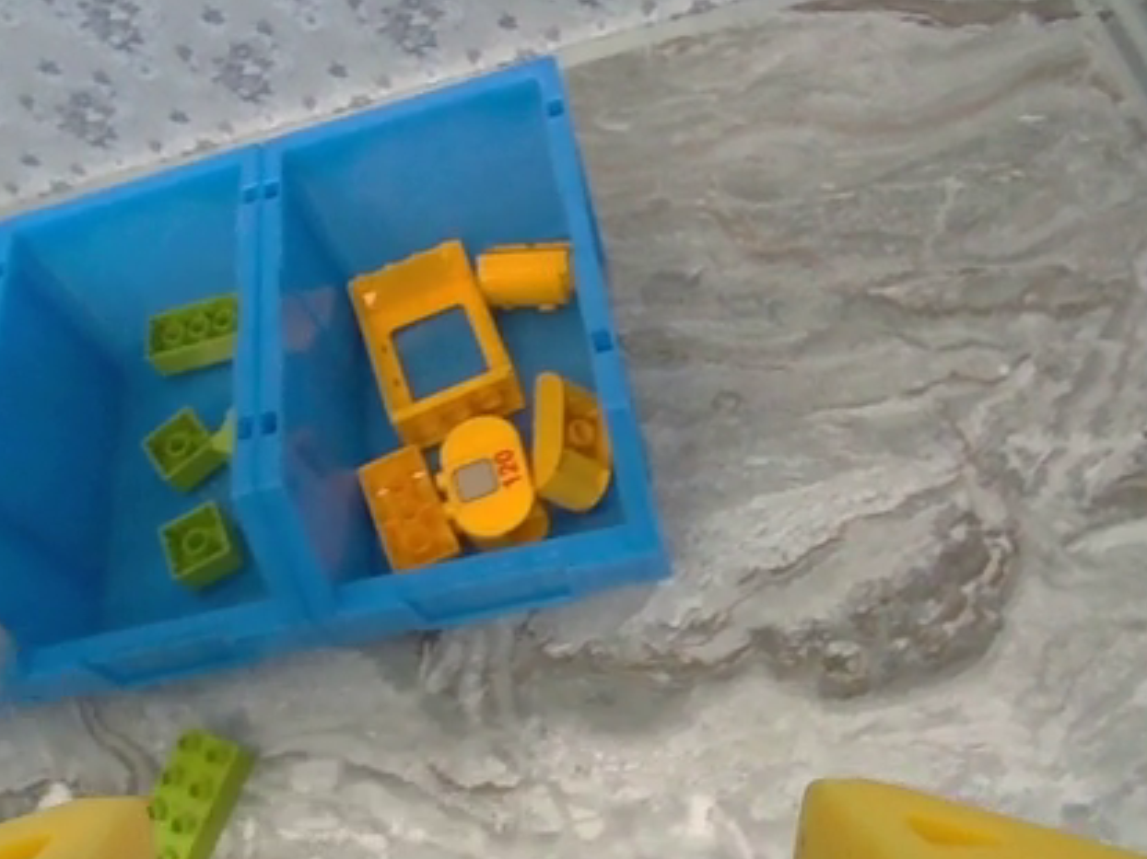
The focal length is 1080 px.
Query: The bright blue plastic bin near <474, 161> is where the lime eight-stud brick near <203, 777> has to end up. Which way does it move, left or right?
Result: right
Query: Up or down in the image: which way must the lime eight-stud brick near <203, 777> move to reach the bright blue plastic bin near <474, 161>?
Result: up
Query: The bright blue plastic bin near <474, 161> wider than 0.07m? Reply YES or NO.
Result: YES
